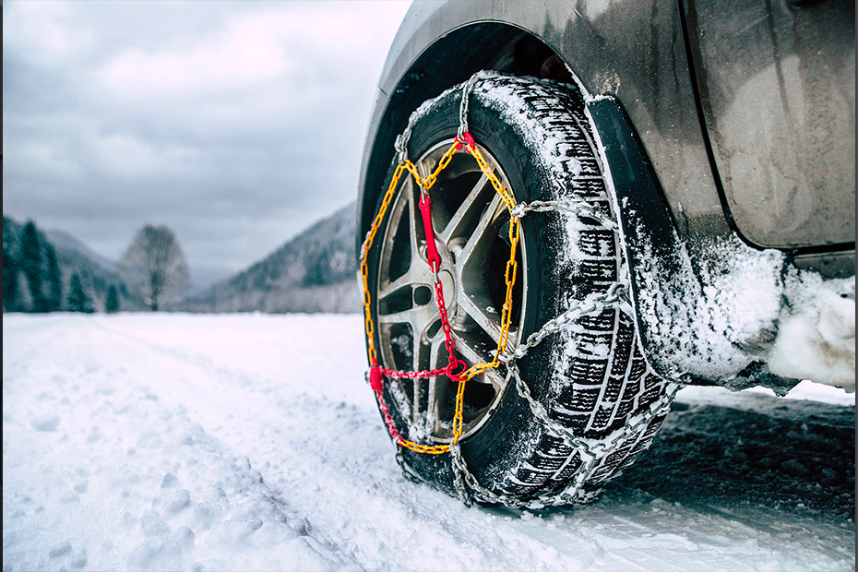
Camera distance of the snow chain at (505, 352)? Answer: About 826 mm.
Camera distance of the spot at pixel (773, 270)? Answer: About 580 mm.
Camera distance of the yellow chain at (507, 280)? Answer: About 811 mm.
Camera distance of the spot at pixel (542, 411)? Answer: About 758 mm.
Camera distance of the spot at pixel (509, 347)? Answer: About 826 mm.
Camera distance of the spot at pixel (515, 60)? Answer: About 1031 mm.
